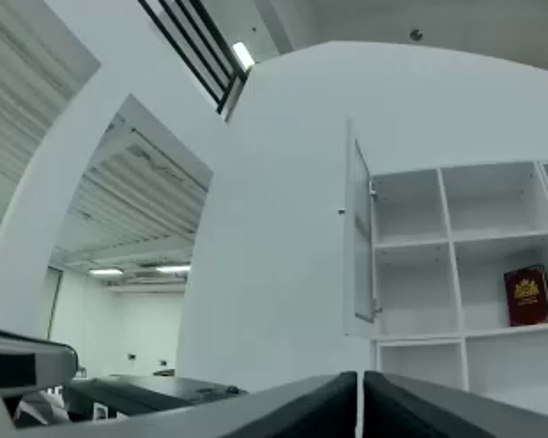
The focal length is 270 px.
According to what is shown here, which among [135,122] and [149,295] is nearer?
[135,122]

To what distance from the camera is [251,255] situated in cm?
148.6

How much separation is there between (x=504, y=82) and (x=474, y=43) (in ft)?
11.817

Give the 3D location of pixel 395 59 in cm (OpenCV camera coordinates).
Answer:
(84.0, -125.3, 174.3)

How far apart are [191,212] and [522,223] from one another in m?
3.047

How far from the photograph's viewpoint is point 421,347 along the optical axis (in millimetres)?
840

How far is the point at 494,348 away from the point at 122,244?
5.069 m

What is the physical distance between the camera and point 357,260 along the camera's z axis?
0.657 m

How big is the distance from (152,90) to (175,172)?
3.226ft

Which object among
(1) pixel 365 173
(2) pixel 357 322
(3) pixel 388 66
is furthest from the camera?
(3) pixel 388 66

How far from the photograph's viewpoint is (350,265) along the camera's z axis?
0.602 meters

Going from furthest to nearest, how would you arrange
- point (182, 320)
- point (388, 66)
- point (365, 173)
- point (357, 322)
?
point (388, 66) → point (182, 320) → point (365, 173) → point (357, 322)

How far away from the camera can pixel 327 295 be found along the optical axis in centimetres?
116.4

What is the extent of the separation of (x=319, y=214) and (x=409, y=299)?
2.101 feet

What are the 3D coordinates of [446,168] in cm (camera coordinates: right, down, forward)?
(65.3, -21.2, 88.4)

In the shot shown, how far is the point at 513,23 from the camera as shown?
108.28 inches

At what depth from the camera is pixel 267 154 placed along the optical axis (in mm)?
1817

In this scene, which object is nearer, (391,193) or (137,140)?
(391,193)

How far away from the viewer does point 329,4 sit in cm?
385.9

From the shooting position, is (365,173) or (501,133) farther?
(501,133)

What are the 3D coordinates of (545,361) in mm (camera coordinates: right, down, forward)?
(963, 536, 566)

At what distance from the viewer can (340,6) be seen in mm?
3824

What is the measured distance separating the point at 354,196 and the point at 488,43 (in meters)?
5.157
